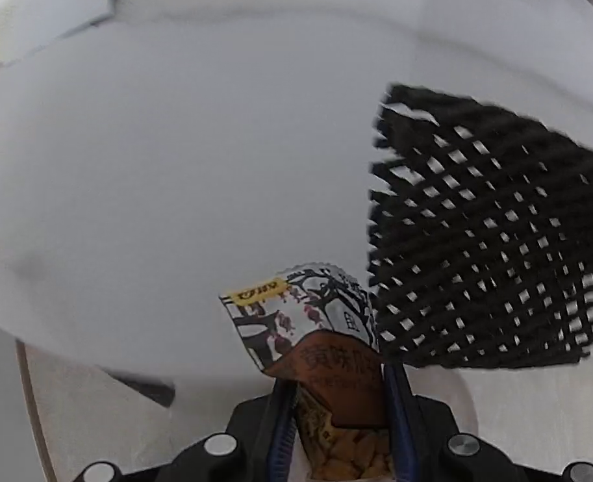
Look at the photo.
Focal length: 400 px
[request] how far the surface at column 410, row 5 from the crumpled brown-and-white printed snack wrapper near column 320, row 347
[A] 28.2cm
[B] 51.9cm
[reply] B
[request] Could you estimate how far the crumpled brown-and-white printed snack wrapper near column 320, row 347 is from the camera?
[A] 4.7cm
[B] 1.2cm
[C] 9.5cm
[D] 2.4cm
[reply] C
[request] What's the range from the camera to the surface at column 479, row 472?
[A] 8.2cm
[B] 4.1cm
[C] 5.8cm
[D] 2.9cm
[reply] C
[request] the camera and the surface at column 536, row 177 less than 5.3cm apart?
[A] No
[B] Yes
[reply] A
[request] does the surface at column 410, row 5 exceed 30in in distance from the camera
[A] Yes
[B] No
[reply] B
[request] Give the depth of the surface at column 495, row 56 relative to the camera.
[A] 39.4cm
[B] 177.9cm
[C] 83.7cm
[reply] A
